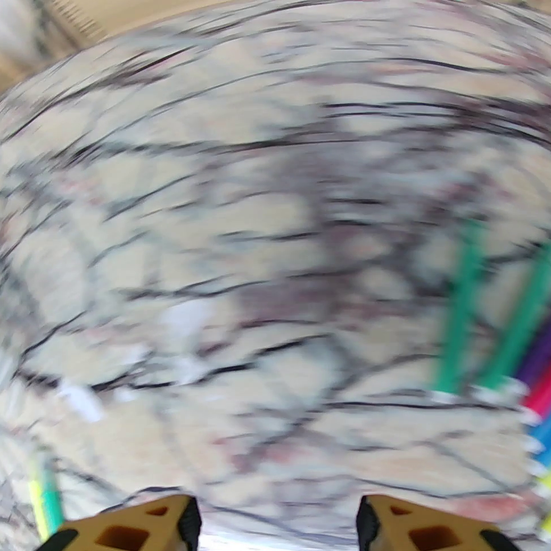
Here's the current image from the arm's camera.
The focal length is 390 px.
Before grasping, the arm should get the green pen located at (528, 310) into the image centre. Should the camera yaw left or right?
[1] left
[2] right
[2]
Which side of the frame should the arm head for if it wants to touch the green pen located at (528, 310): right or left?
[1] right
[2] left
[1]
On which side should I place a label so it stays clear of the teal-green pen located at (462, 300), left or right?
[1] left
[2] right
[1]
